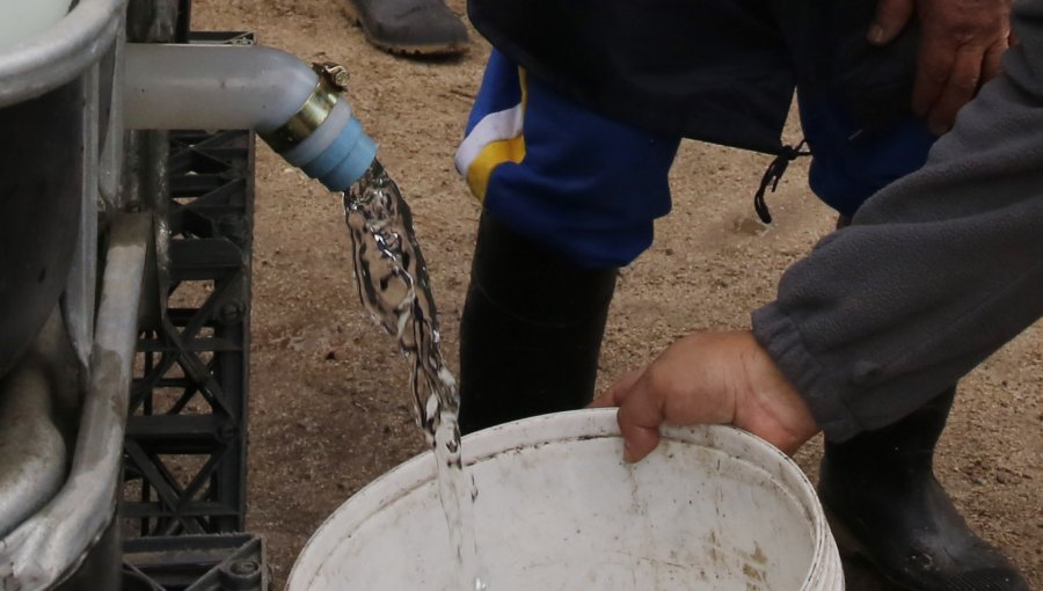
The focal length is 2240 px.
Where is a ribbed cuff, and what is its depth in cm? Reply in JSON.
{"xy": [804, 372], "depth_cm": 152.7}
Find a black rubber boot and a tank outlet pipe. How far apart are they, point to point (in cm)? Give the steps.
Black rubber boot: pixel (527, 329), depth: about 201.8 cm
Tank outlet pipe: pixel (252, 103), depth: about 148.4 cm
Gap in the image plane: about 24.3 cm
Depth gap = 201.8 - 148.4 = 53.4 cm
Total distance = sqrt(gap in the image plane^2 + depth gap^2) = sqrt(24.3^2 + 53.4^2) = 58.7 cm
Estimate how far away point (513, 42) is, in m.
1.862
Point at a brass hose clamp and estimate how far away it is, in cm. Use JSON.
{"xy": [311, 109], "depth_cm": 147.4}
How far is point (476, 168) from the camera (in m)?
1.925
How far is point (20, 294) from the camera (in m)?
1.255
